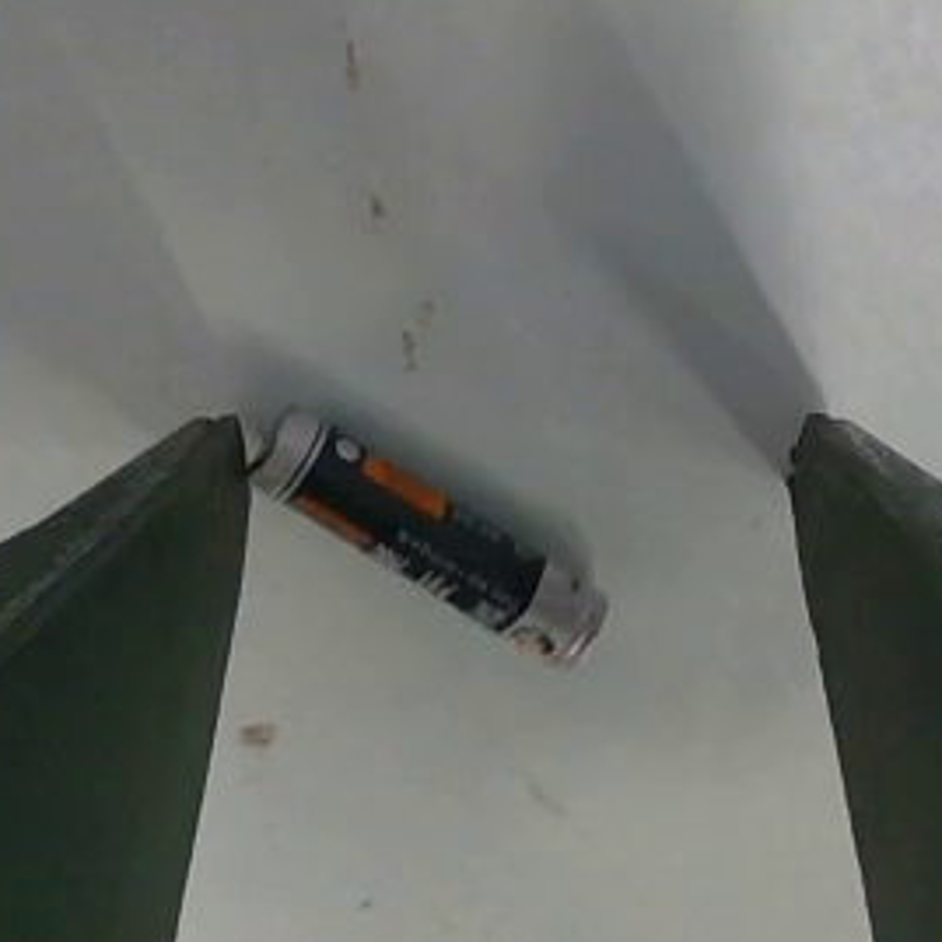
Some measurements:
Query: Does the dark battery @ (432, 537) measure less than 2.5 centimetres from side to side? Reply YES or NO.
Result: YES
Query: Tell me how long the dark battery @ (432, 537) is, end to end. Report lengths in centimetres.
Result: Approx. 4.7 centimetres
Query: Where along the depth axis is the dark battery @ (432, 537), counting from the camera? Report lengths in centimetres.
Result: Approx. 15.1 centimetres
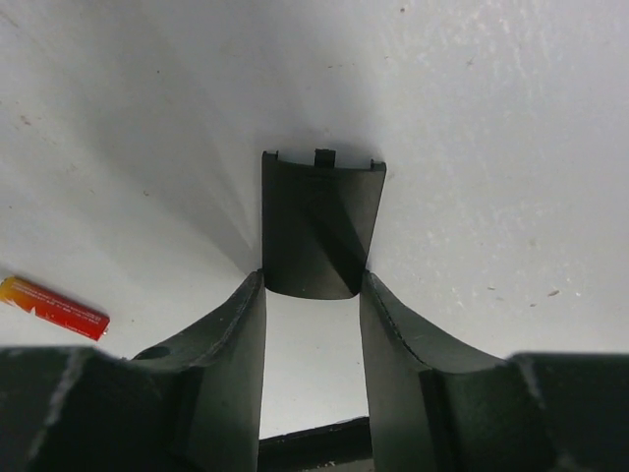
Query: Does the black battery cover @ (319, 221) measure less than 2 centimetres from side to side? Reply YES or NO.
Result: NO
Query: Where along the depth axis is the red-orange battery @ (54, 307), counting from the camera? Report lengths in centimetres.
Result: Approx. 15.9 centimetres
